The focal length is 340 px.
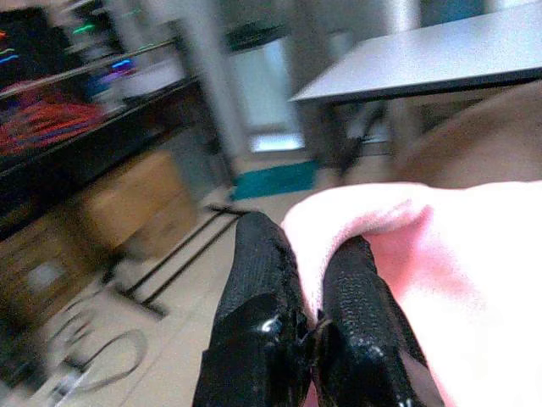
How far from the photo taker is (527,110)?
0.437 m

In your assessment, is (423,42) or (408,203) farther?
(423,42)

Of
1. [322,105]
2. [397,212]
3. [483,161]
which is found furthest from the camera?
[322,105]

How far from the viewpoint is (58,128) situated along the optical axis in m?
1.053

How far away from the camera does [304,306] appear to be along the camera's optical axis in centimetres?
6.5

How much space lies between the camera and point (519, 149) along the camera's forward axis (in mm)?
420

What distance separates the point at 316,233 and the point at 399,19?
1162 millimetres

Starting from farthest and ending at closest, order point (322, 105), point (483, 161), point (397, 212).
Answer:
point (322, 105)
point (483, 161)
point (397, 212)

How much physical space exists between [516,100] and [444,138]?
106 mm

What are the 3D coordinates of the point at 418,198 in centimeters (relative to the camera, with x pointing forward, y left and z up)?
(9.4, -4.1, 0.0)

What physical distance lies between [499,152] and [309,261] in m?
0.451

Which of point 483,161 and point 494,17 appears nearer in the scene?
point 483,161

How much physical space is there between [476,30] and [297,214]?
0.995 m

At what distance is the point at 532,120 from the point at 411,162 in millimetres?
152

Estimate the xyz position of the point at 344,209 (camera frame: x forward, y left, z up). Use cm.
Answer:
(8.0, -1.7, -0.3)

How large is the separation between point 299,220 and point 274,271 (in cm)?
1.7

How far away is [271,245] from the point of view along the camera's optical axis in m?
0.073

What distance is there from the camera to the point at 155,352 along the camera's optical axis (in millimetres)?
1045

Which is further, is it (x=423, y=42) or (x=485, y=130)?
(x=423, y=42)

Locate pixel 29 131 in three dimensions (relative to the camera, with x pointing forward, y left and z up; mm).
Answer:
(999, 712, 198)

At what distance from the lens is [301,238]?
0.246ft

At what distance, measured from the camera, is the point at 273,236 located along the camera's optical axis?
0.251ft

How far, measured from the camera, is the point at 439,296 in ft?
0.331
